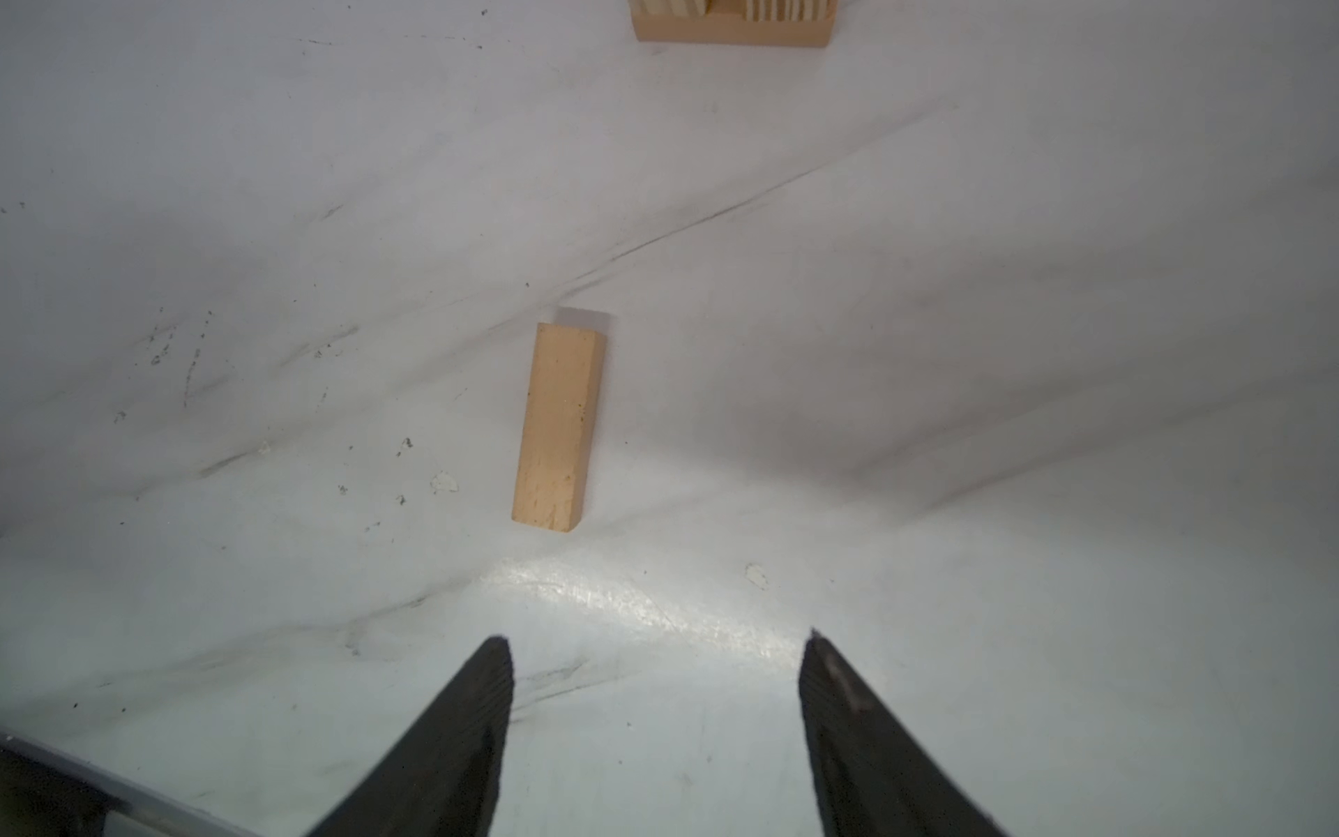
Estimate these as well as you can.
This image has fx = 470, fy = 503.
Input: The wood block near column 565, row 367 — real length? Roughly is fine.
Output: 7 cm
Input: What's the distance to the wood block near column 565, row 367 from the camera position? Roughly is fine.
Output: 18 cm
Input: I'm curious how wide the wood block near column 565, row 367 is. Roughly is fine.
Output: 3 cm
